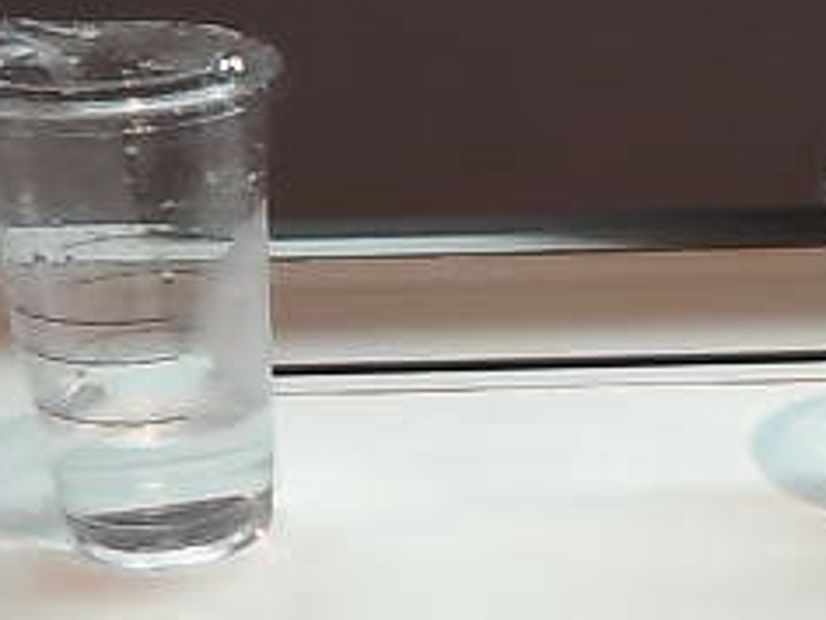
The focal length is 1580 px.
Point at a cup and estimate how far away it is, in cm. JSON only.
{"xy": [113, 134], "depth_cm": 41.1}
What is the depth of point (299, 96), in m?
0.693
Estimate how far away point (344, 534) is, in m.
0.500
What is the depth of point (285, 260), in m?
0.735
